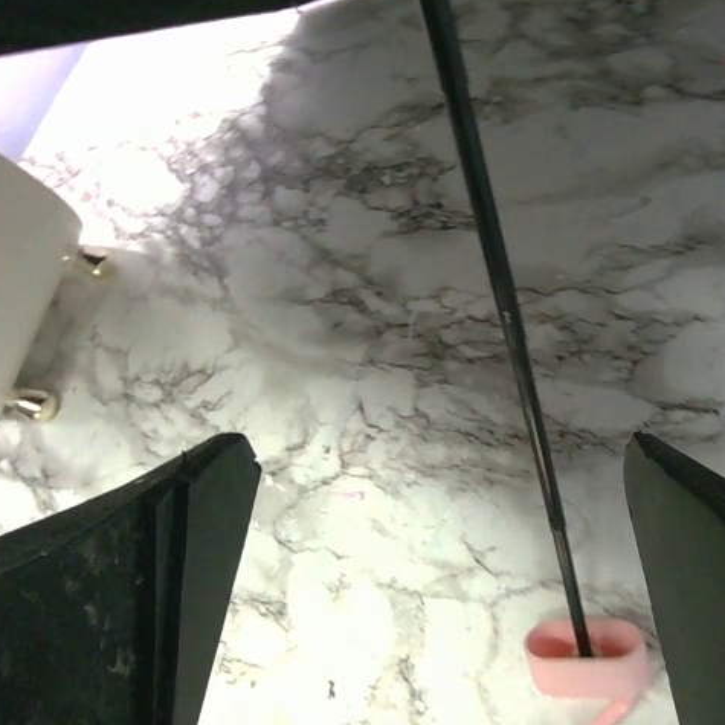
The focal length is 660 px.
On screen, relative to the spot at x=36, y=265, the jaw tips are lower.
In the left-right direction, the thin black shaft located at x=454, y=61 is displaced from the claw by 4 millimeters right.
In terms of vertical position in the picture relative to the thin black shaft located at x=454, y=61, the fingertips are further down.
